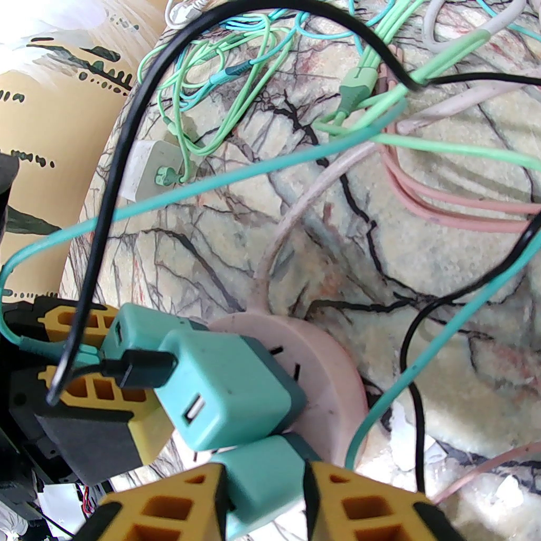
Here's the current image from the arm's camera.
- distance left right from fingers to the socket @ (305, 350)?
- Right: 1cm
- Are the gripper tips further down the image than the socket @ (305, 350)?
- Yep
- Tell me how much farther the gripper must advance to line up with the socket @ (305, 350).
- Approximately 5cm
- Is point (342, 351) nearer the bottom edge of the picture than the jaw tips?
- Nope
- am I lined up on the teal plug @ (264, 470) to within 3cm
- Yep
